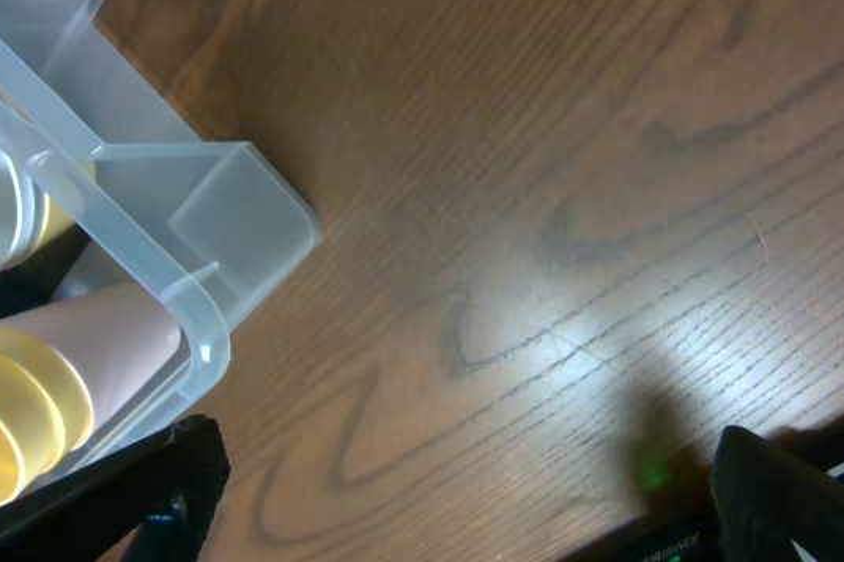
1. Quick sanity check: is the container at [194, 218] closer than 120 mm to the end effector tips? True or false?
False.
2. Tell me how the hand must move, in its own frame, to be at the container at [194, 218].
Left 161 mm, down 23 mm and forward 219 mm.
